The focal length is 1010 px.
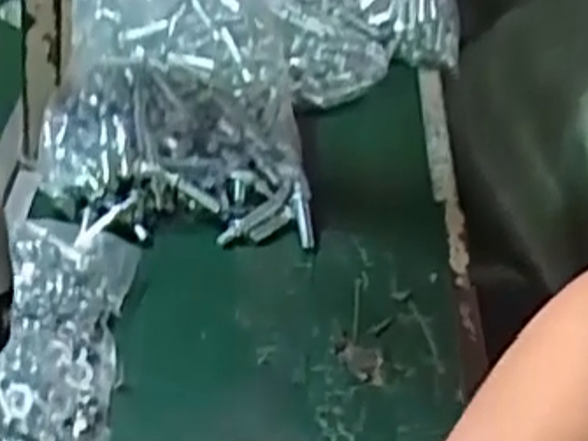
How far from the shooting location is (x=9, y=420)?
47.0cm

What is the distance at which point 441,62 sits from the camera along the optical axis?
903mm

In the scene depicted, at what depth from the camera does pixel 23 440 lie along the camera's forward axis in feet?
1.540

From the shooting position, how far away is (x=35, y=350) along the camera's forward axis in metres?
0.517

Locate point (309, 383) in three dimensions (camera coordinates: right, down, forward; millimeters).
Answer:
(9, 92, 571)

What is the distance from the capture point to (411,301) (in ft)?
2.098

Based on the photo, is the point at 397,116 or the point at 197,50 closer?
the point at 197,50

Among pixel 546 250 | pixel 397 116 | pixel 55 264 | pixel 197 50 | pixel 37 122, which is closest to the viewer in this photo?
pixel 55 264

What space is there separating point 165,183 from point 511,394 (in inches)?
12.06

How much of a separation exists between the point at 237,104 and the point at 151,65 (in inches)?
2.56

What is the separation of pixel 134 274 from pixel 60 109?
122 mm

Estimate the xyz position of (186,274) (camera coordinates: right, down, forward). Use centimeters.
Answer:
(-6.8, 3.4, 63.9)

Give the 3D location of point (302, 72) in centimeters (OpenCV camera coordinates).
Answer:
(0.6, -11.8, 82.6)

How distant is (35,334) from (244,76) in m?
0.290

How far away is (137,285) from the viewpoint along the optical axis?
61.0 centimetres

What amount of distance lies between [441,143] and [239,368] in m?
0.301

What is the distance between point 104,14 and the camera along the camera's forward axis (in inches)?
28.78

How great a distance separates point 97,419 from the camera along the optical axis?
51.1 centimetres

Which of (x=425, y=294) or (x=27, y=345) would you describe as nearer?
(x=27, y=345)

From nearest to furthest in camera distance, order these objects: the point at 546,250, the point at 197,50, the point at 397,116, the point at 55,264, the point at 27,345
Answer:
the point at 27,345 < the point at 55,264 < the point at 197,50 < the point at 397,116 < the point at 546,250

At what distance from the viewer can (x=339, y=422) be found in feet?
1.799

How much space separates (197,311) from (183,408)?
9.0 cm
